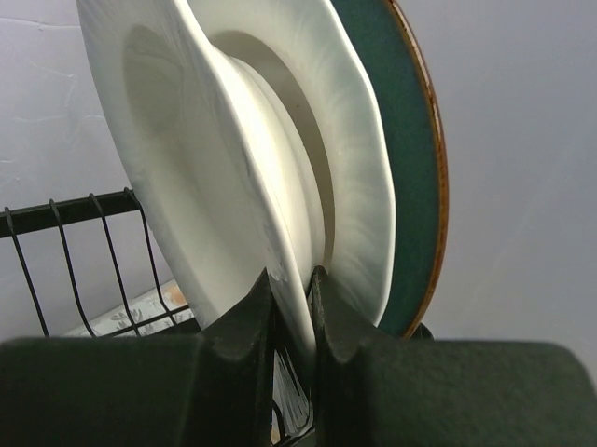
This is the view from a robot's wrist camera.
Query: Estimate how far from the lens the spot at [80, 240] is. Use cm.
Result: About 42 cm
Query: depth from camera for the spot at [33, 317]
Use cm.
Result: About 42 cm
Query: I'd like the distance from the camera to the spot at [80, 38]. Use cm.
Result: About 33 cm
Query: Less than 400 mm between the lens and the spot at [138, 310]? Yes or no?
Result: No
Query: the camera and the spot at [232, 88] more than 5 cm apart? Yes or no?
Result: Yes
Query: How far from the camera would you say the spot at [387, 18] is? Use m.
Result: About 0.11 m
